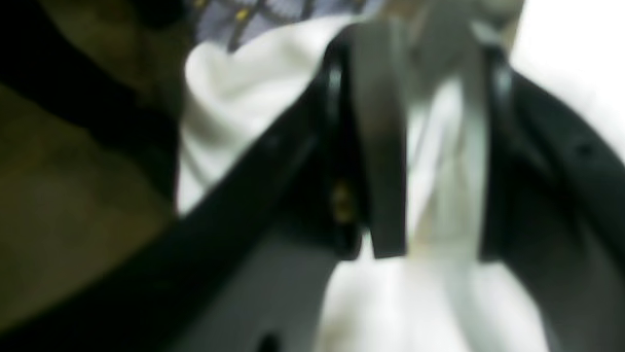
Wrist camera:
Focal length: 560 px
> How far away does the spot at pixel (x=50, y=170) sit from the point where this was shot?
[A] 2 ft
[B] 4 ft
B
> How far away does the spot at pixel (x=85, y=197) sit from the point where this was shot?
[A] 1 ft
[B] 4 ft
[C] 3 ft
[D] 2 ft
B
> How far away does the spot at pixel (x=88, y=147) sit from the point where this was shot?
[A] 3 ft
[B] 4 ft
B
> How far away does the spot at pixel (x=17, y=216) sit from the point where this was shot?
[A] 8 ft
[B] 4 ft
B
